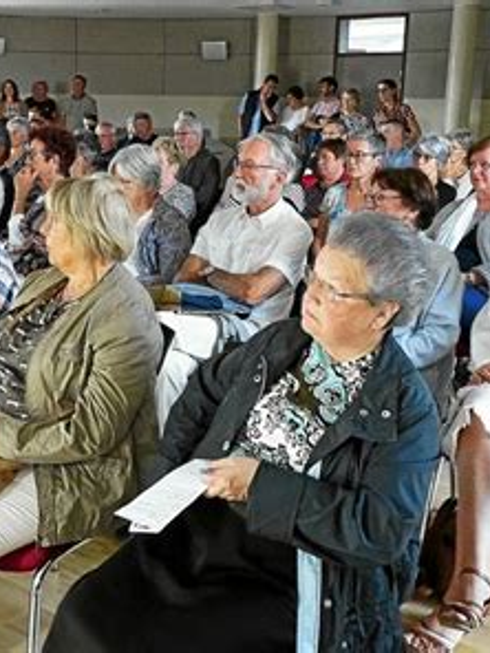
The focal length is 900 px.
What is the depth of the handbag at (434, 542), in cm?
238.5
